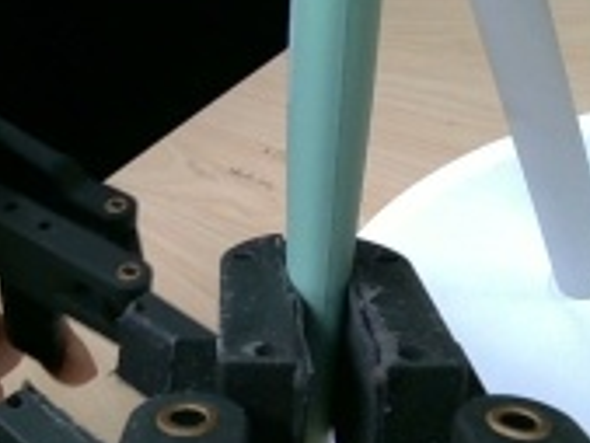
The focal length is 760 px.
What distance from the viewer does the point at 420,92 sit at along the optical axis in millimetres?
446

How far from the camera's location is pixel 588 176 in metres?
0.239

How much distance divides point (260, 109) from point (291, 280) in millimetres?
441

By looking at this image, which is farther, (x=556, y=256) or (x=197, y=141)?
(x=197, y=141)

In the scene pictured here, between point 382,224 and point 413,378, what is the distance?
269 millimetres

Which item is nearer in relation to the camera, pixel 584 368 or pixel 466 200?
pixel 584 368

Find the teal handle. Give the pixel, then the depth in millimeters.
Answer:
(340, 33), 76 millimeters

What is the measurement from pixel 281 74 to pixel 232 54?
2.156 feet

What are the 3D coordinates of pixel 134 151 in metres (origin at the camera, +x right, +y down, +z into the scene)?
(-0.246, -0.106, 1.146)

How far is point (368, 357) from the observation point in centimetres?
7.4

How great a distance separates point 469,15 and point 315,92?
17.79 inches

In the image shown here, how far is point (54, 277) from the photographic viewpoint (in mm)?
174

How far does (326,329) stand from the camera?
0.084 metres

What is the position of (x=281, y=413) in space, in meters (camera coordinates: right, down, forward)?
(-0.001, 0.018, 0.071)

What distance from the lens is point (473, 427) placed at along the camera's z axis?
6.7cm

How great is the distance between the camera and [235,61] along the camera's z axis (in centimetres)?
119.2

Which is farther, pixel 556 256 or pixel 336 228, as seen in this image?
pixel 556 256

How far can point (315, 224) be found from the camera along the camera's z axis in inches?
3.26
